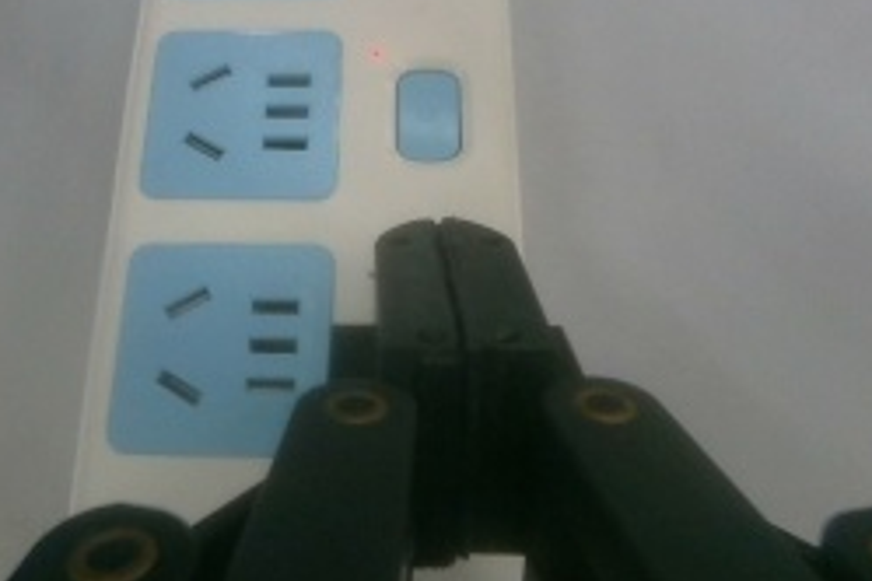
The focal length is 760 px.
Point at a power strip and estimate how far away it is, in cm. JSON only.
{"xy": [323, 99], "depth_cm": 13.7}
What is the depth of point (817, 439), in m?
0.143
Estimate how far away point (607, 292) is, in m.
0.153
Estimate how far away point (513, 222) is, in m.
0.128
